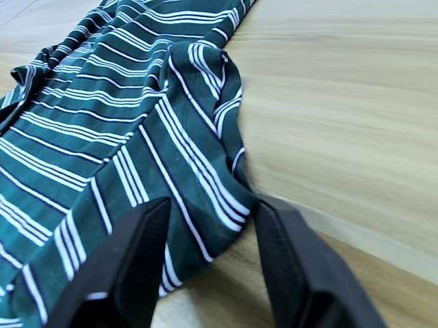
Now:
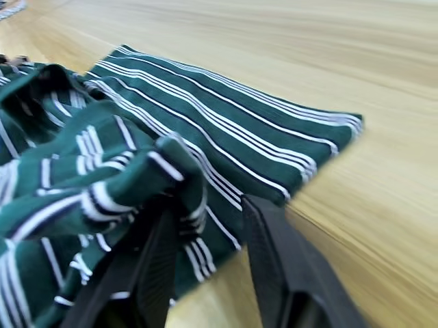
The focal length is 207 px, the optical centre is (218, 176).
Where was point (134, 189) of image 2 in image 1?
on the gripper
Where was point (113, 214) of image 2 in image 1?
on the gripper
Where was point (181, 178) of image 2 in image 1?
moved
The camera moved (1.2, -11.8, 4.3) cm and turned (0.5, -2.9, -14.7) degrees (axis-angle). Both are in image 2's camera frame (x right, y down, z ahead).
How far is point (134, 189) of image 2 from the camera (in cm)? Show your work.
Match in image 1: it moves with the camera, so can't triangulate
Depth ~ 7.0 cm
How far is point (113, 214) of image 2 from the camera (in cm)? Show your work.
Match in image 1: it moves with the camera, so can't triangulate
Depth ~ 6.9 cm
